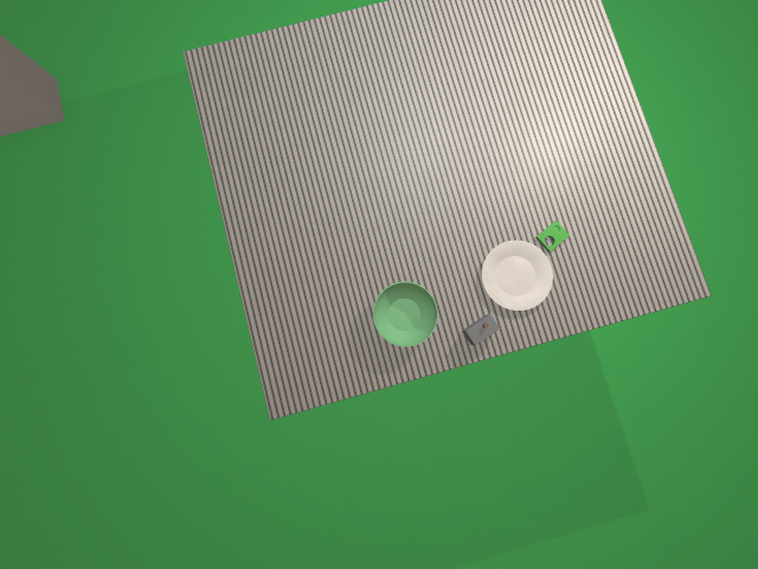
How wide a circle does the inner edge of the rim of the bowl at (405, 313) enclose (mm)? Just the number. 178
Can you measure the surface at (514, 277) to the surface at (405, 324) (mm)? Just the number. 354
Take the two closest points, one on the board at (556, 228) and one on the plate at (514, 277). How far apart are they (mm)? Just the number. 23
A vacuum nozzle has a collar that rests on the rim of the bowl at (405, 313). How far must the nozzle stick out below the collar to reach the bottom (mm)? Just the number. 52
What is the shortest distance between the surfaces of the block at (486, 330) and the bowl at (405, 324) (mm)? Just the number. 84
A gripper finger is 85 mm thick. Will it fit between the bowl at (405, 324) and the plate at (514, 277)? Yes.
